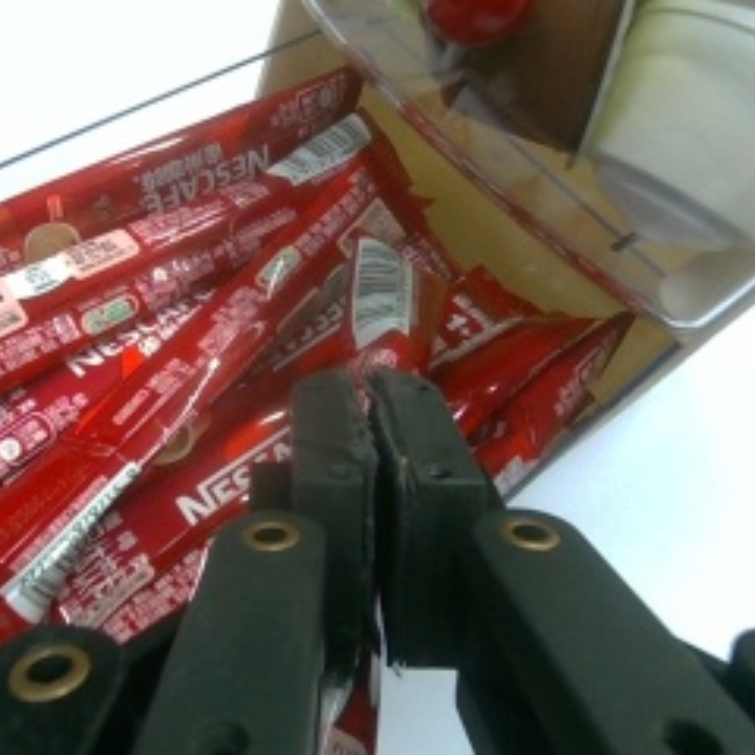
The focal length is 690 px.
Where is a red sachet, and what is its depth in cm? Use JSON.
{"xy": [209, 155], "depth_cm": 17.0}
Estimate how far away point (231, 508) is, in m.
0.137
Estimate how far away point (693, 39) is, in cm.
10.4
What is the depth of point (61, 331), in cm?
14.8
